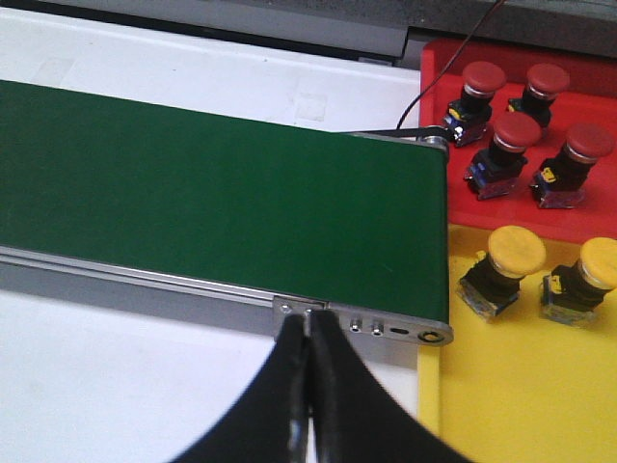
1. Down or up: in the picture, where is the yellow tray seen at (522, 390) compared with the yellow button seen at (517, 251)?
down
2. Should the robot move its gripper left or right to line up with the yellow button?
right
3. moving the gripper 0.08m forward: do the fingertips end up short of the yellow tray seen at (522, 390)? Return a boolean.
true
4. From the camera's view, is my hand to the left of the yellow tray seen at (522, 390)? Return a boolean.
true
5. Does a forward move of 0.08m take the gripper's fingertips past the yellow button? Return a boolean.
false
